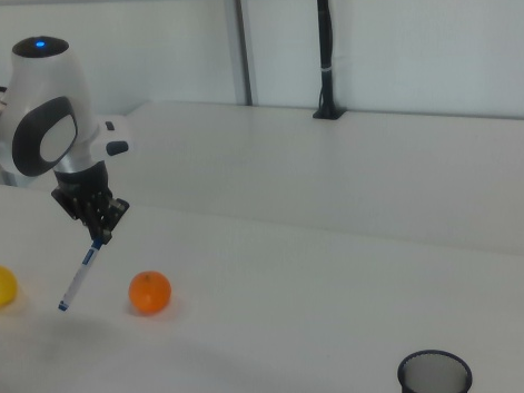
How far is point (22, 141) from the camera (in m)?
0.817
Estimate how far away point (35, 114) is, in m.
0.825
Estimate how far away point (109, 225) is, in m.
1.067
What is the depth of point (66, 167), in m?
0.955
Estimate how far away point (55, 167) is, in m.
0.962
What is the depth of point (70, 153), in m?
0.936
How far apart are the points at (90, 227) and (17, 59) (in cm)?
33.0
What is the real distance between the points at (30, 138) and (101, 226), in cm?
27.9
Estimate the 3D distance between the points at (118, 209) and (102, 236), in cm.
9.0
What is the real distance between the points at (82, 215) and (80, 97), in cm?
23.3
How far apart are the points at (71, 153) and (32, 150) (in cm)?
11.2
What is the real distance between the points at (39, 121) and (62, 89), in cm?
6.5
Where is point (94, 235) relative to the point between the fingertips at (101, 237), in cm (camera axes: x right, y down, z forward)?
-1.1, -0.3, -1.0
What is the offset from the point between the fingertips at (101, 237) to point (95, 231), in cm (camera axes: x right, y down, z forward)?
-0.9, -1.1, -1.1
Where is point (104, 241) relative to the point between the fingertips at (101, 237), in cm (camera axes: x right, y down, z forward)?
0.7, 0.6, -1.6
